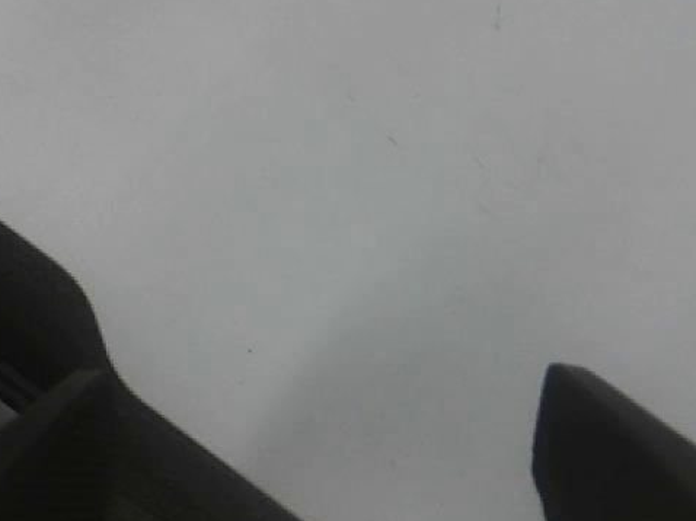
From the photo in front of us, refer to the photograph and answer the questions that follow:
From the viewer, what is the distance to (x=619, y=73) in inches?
14.63

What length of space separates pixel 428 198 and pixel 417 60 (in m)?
0.07

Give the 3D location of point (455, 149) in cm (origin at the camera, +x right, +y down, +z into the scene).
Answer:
(5.2, -5.4, 35.2)

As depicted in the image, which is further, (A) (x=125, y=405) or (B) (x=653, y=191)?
(B) (x=653, y=191)

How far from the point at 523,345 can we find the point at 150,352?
0.17 metres

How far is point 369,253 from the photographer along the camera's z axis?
341mm

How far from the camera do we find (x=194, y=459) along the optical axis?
32.1 cm

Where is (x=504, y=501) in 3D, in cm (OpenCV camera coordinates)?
(7.2, 11.1, 34.6)

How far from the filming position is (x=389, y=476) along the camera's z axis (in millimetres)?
336

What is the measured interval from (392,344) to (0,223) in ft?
0.60

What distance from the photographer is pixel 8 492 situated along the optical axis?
0.08 m

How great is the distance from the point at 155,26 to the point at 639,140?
0.24 m

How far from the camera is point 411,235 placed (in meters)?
0.34

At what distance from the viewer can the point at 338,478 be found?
0.33 metres

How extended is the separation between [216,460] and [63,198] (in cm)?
13.4

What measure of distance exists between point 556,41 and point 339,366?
194 millimetres

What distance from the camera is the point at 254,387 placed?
328mm

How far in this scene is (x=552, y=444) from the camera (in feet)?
0.38

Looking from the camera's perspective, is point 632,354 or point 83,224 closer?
point 83,224

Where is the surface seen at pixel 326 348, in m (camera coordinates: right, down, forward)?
(-0.010, 0.040, 0.335)
